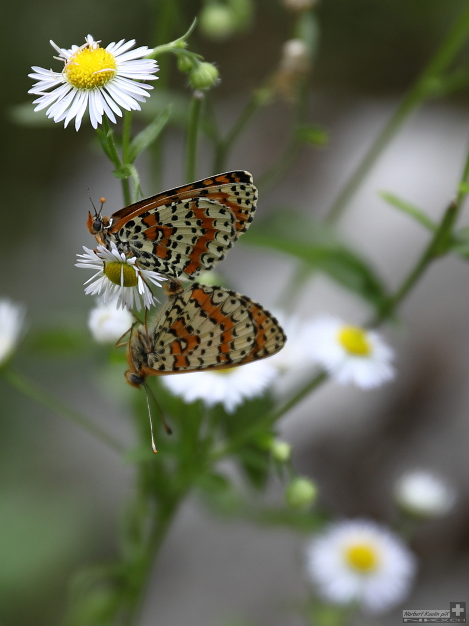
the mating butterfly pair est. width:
2.5 centimeters
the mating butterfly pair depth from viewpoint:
13.5 centimeters
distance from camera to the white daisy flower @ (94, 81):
12.8 centimeters
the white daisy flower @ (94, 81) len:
1.7 centimeters
